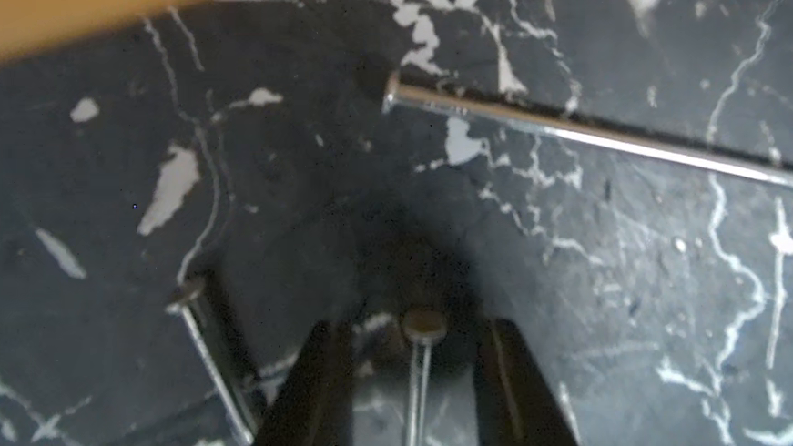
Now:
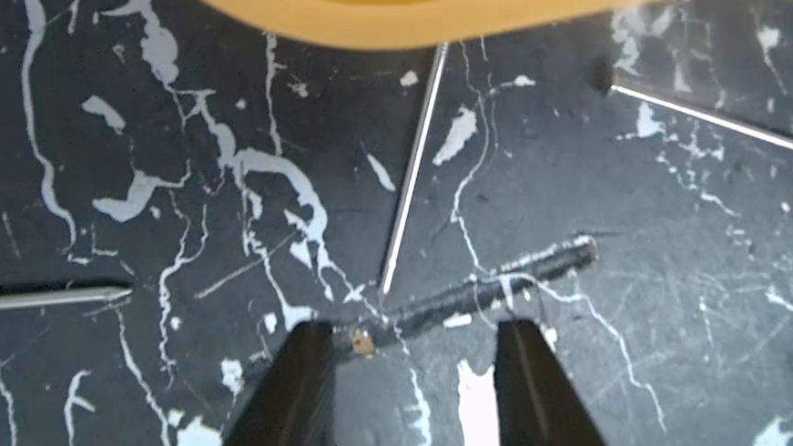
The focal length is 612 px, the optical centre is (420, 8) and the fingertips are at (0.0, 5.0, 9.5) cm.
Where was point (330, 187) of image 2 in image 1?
out of view
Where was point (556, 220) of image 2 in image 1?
[335, 297]
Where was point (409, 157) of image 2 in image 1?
[101, 227]
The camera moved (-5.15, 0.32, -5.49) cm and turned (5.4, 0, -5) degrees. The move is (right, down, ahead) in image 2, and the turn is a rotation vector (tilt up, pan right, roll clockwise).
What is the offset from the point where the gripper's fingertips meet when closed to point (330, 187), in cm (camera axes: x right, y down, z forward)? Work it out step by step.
Match in image 1: out of view, so can't triangulate
Depth ≈ 14.9 cm
Right of the camera ≈ -2.2 cm
Down from the camera ≈ 4.1 cm
From the fingertips = (right, down, depth) - fingertips = (-2.2, 4.1, 14.9) - (0.0, 5.0, 9.5) = (-2.2, -0.9, 5.4) cm
Would closing now pinch that exact spot? no
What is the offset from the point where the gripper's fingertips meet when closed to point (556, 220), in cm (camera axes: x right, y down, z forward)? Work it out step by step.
Match in image 1: (335, 297)
Lens distortion: small
Corrected for the turn = (335, 297) rotated by (-5.4, 0, 5) degrees = (302, 362)
Disparity in x = 302 - 556 = -254 px
Pixels from centre = 302 - 420 = -118 px
Depth = (focal length * move right - pixels from centre * move ahead) / disparity = (612 * (-5.15) - (-118) * (-5.49)) / (-254) = (-3151.8 - 647.82) / (-254) = -3799.62 / (-254) = 15.0 cm
Right of the camera ≈ 3.4 cm
Down from the camera ≈ 4.9 cm
From the fingertips = (right, down, depth) - fingertips = (3.4, 4.9, 15.0) - (0.0, 5.0, 9.5) = (3.4, -0.1, 5.5) cm
Would closing now pinch that exact spot? no
